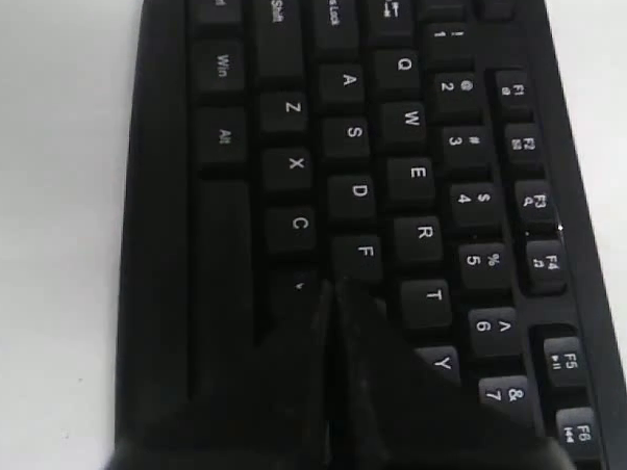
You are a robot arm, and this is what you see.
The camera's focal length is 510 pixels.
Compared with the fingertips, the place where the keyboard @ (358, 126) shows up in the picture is higher.
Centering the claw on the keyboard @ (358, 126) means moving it 0.9 centimeters to the right and 3.9 centimeters up.
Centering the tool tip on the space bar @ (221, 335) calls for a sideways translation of 3.0 centimeters to the left.
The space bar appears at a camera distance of 14.3 centimeters.
